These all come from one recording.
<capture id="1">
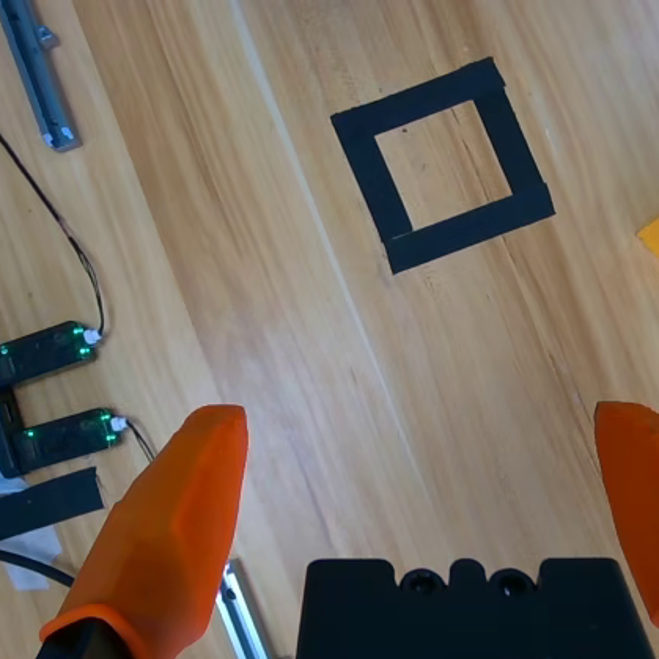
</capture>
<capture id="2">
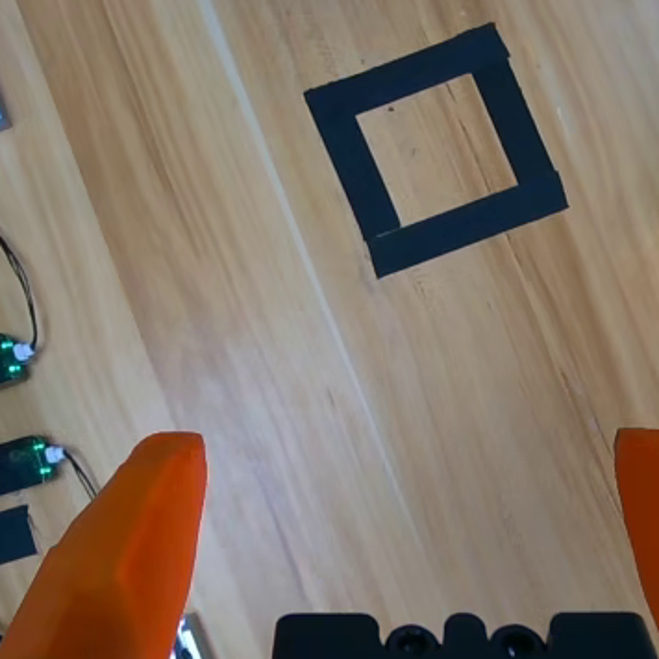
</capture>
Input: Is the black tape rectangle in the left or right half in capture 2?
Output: right
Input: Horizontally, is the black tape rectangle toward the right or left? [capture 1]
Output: right
